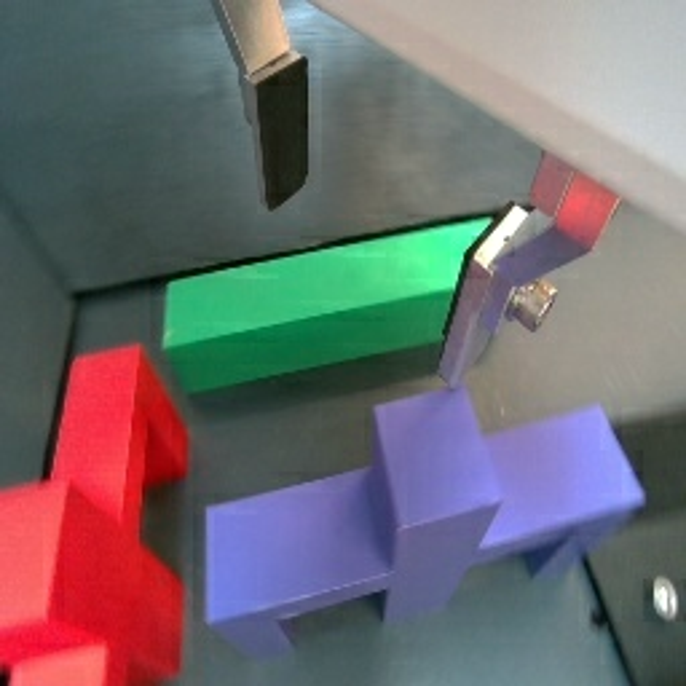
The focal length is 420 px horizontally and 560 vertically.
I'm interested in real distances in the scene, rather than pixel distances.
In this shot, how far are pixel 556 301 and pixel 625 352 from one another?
45 millimetres

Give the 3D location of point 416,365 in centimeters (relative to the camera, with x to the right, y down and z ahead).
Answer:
(5.0, 0.9, 25.7)

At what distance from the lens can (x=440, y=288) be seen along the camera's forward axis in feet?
0.771

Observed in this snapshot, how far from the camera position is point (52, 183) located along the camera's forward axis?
0.278m

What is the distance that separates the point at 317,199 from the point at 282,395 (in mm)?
108

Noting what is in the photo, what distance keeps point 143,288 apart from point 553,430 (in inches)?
10.39

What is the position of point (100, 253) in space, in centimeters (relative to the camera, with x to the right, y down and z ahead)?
(-16.1, -4.8, 28.6)

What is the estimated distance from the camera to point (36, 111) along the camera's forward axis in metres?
0.271

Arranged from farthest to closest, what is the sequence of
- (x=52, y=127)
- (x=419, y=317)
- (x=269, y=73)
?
(x=52, y=127) > (x=419, y=317) > (x=269, y=73)

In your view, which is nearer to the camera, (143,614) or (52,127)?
(143,614)

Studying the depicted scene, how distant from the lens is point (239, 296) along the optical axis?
24.0 cm

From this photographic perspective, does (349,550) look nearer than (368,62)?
Yes

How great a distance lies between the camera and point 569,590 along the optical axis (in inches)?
7.74

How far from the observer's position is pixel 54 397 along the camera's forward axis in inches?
9.77

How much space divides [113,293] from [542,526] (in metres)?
0.283

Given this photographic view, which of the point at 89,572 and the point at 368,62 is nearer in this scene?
the point at 89,572

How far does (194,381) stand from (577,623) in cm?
21.9

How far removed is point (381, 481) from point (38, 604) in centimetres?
9.8

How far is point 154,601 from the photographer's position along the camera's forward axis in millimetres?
171

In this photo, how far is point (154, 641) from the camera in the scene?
0.550ft

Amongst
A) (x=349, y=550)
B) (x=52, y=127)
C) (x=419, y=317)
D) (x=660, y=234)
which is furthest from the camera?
(x=660, y=234)

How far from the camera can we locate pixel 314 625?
19.5 cm

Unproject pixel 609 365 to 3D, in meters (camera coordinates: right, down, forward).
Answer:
(0.165, 0.009, 0.250)
